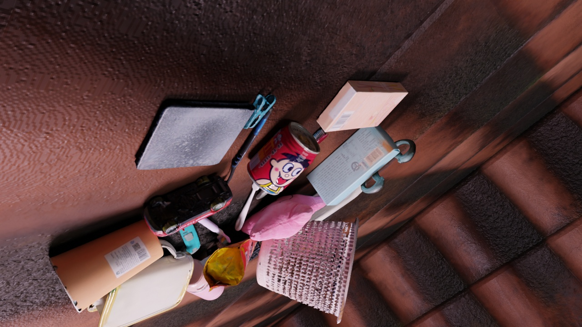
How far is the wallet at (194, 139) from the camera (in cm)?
47.4
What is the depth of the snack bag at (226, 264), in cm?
85.6
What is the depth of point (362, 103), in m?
0.655
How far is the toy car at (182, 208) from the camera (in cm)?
57.4
